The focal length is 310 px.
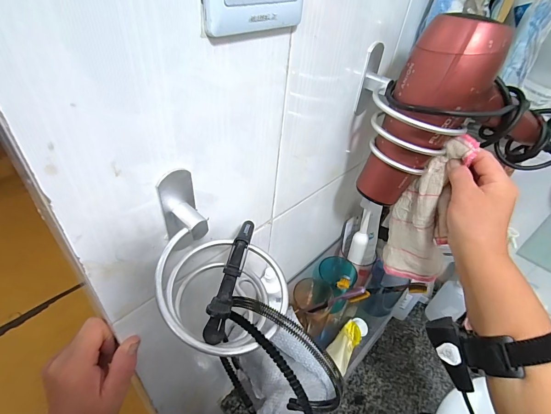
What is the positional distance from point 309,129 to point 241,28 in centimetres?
15.2

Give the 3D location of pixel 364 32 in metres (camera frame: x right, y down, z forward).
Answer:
(0.093, -0.181, 0.327)

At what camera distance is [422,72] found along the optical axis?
0.314 metres

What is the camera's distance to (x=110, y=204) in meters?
0.211

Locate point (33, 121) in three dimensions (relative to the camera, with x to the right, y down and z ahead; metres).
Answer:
(-0.119, -0.042, 0.154)

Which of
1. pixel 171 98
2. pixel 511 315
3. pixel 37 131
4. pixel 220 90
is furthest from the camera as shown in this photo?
pixel 511 315

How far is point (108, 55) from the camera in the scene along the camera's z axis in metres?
0.164

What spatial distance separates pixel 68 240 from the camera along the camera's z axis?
0.202 metres

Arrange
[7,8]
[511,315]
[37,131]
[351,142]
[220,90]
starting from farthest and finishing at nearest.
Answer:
[351,142] → [511,315] → [220,90] → [37,131] → [7,8]

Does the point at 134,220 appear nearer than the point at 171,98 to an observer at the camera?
No

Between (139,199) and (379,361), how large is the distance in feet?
2.158

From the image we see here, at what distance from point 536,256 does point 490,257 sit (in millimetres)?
464

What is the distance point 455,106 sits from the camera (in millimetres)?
309

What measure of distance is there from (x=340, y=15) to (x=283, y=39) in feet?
0.243

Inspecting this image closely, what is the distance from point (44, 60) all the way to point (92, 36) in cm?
2.5

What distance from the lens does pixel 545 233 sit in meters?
0.613

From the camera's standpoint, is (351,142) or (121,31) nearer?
(121,31)

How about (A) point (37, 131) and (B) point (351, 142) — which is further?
(B) point (351, 142)

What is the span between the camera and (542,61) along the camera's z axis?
0.418m

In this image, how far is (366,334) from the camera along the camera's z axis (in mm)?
573

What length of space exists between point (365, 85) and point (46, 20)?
32.1 cm

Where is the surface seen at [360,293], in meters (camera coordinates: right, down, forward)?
(0.127, 0.129, 0.469)

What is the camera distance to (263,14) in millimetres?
213
